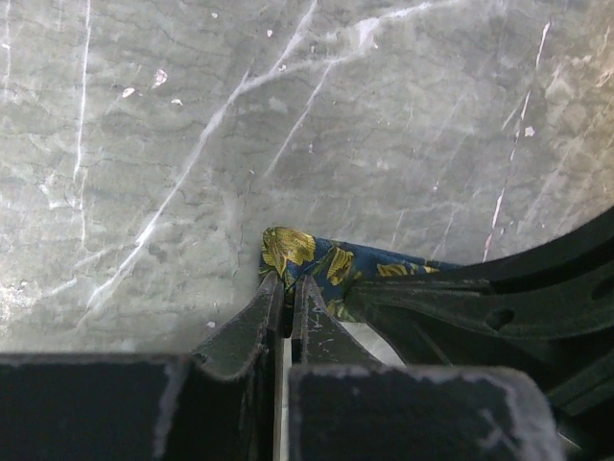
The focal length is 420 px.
Tell me how far into the scene pixel (586,91) sits, measured from the camera.
Answer:
25.8 centimetres
Please report the distance between the lens and pixel (173,249).
Answer:
16.9 centimetres
What depth does the camera see the marbled tabletop located at (97,144) at?
Answer:
15.3 centimetres
Tell me the distance from the camera to pixel (6,321).
Answer:
14.8 centimetres
At what distance from the camera does pixel (169,87) appear?
Answer:
16.0 centimetres
does pixel (256,245) sit further than 10 centimetres away from the lens
Answer:
yes
